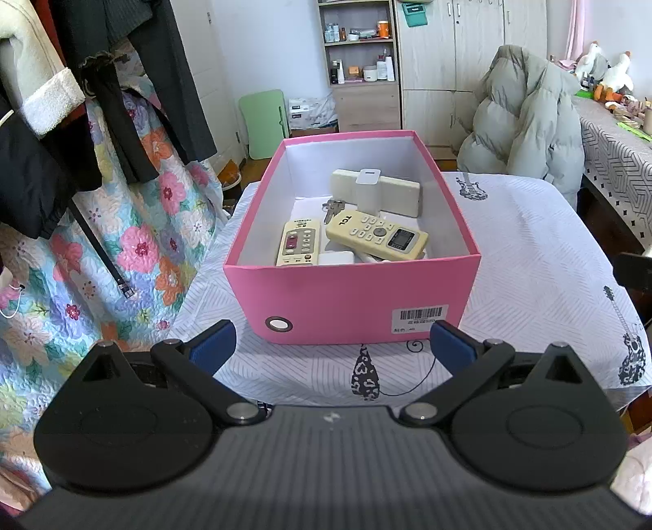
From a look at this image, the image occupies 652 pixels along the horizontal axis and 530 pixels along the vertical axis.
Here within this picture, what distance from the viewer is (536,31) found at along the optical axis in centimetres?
130.2

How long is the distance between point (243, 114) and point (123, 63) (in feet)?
5.440

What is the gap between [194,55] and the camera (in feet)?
5.170

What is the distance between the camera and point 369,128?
202.5 cm

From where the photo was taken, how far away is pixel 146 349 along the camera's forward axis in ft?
2.816

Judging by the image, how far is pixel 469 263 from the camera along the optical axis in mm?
213

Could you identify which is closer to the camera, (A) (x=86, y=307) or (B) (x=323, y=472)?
(B) (x=323, y=472)

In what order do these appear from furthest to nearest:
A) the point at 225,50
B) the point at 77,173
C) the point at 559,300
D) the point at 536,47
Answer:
the point at 225,50 → the point at 536,47 → the point at 77,173 → the point at 559,300

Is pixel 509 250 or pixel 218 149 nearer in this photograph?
pixel 509 250

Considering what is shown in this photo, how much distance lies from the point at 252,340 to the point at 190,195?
3.223 feet

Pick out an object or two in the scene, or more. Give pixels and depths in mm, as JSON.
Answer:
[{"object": "open pink cardboard box", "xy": [353, 300], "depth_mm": 245}, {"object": "long cream block", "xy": [401, 197], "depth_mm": 423}, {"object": "barcode sticker", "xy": [420, 316], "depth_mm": 255}, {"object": "maroon panel", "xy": [291, 242], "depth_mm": 395}]

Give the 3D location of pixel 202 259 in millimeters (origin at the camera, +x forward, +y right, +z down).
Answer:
(1177, -519, 28)

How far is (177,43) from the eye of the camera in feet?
2.281

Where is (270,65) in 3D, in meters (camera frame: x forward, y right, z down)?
(2.012, -0.453, -1.446)

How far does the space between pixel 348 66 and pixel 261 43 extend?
2.294 ft

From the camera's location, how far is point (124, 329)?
774 mm

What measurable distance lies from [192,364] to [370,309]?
7.45 inches

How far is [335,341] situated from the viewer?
11.25 inches
